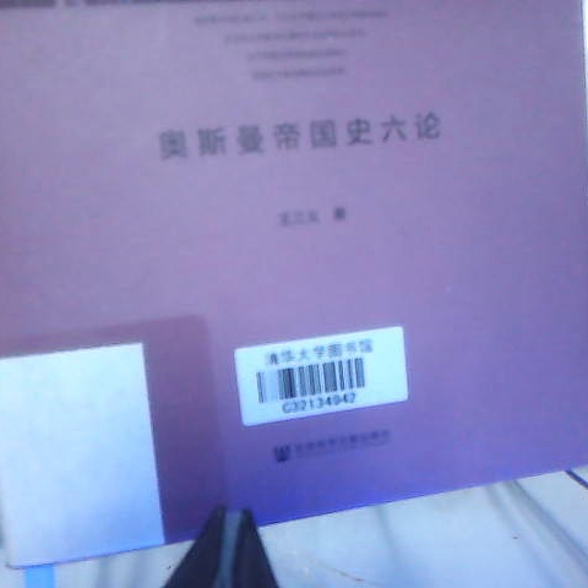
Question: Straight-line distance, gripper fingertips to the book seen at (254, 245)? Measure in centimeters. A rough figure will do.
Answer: 6 centimeters

